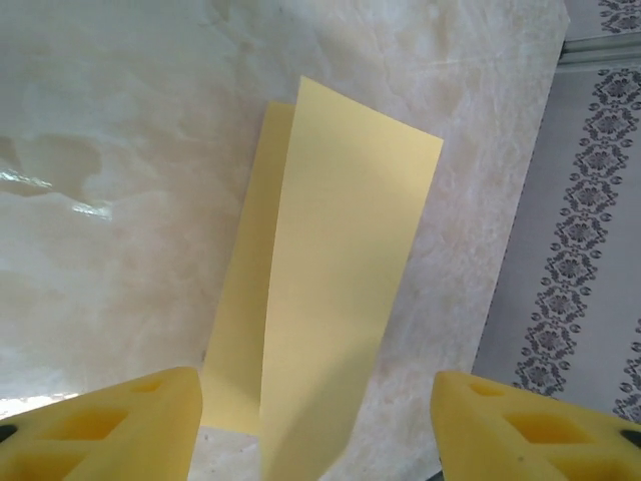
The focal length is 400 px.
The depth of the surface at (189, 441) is 8.7 cm.
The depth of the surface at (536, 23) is 49.7 cm.
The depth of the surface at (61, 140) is 15.5 cm.
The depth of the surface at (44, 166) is 15.3 cm.
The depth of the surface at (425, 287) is 41.9 cm.
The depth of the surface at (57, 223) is 16.0 cm.
